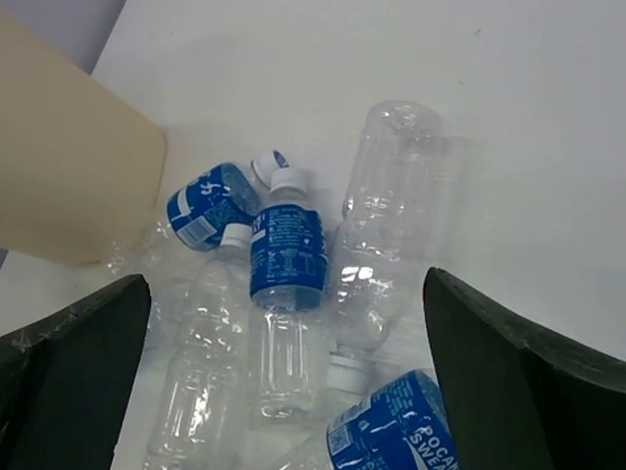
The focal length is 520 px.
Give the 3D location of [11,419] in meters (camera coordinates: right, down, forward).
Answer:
(-0.046, 0.028, 0.079)

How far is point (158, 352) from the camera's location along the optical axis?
1.672 feet

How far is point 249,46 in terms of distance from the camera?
61.2 cm

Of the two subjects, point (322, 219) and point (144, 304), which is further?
point (322, 219)

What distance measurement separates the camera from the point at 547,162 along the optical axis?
1.194 feet

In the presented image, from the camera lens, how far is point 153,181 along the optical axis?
0.60 meters

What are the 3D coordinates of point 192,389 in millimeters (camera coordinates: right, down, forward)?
(-108, 138, 468)

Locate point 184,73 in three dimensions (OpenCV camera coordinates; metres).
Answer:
(-0.168, -0.212, 0.671)

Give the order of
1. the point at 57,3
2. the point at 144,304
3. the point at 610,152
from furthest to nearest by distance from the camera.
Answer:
the point at 57,3
the point at 610,152
the point at 144,304

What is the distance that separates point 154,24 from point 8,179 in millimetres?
415

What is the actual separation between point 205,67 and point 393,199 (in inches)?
13.90

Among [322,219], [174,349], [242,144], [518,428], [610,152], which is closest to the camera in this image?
[518,428]

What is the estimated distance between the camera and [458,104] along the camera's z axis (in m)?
0.42

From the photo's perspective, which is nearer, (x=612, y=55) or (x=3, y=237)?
(x=612, y=55)

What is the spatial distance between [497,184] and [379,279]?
0.11m

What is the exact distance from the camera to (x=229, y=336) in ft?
1.53

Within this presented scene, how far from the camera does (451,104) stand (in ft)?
1.39

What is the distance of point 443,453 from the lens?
286 mm

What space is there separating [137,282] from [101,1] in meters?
0.87

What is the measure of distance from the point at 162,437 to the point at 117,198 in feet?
0.82

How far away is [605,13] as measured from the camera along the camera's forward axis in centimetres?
38.0

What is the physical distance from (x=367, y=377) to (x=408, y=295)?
0.07 metres
